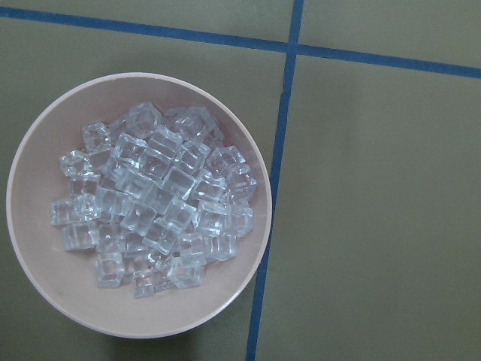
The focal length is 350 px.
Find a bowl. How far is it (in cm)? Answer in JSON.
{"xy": [62, 274], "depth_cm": 29.3}
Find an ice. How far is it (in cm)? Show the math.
Position in the image: (109, 265)
Endpoints: (110, 253), (110, 287)
Apparent span = 287 − 253 = 34 px
Physical span ≈ 3.1 cm
Distance = focal length × physical span ÷ apparent span = 350 × 3.1 ÷ 34 = 31.9 cm
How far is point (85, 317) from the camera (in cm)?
27.1
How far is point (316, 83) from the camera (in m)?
0.353
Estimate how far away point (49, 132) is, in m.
0.275
